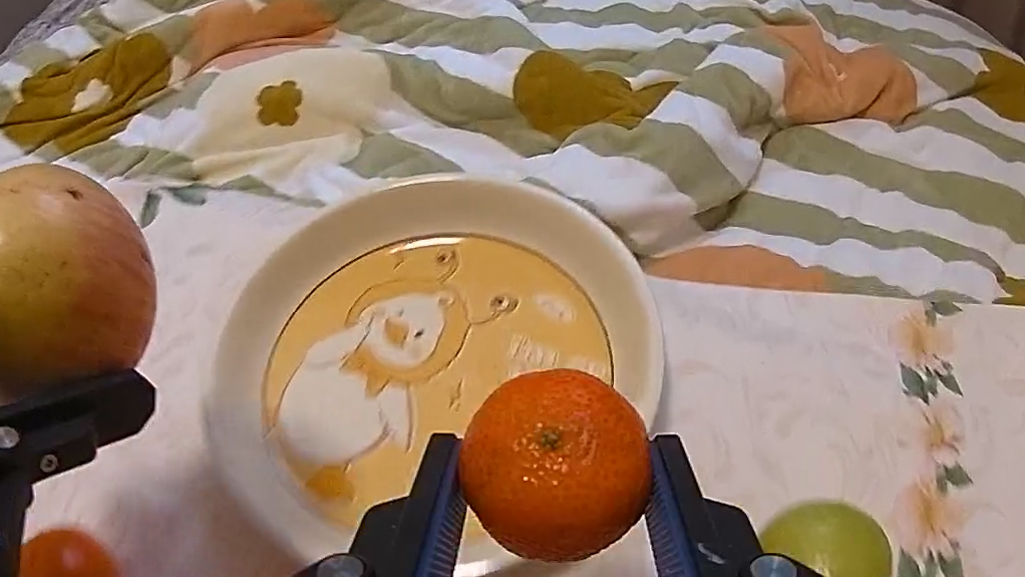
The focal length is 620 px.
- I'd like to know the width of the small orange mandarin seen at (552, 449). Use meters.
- 0.034 m
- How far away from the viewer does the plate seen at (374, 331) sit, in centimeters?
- 28.9 cm
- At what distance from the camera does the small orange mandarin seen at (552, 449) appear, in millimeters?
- 103 mm
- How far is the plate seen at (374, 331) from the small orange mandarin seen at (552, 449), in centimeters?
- 20.5 cm
